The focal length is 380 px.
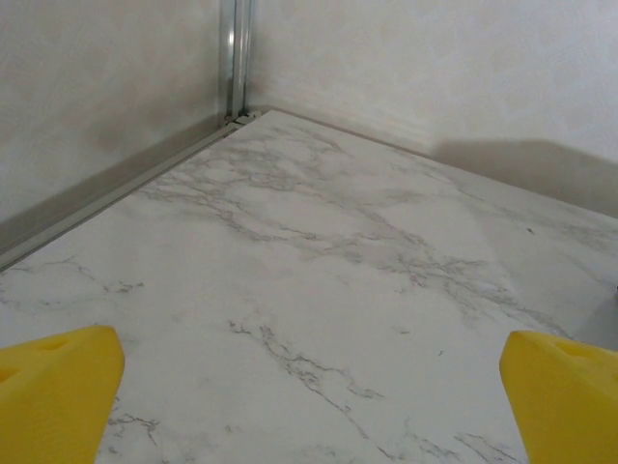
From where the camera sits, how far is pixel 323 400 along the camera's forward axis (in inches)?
7.88

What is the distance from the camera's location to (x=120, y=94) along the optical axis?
35.6 cm

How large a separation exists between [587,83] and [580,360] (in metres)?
0.41

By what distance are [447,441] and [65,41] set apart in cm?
37.3

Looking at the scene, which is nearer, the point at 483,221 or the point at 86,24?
the point at 86,24

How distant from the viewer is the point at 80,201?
329 millimetres

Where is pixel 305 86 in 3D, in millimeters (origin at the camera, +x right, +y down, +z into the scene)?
(-3, -187, 492)

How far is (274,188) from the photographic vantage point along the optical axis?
357 mm

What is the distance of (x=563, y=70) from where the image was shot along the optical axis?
0.37 metres

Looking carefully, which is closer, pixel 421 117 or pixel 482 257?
pixel 482 257

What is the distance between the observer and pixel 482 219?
368mm

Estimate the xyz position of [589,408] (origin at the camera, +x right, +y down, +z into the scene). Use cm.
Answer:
(5.0, 3.1, 6.6)

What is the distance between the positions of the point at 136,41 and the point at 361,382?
35.0cm

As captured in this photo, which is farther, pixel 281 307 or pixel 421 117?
pixel 421 117

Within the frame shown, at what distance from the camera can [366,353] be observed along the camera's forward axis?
0.23 meters

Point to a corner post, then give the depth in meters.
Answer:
[234,58], 0.485 meters

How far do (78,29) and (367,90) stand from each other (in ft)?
1.00

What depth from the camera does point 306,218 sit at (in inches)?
12.86
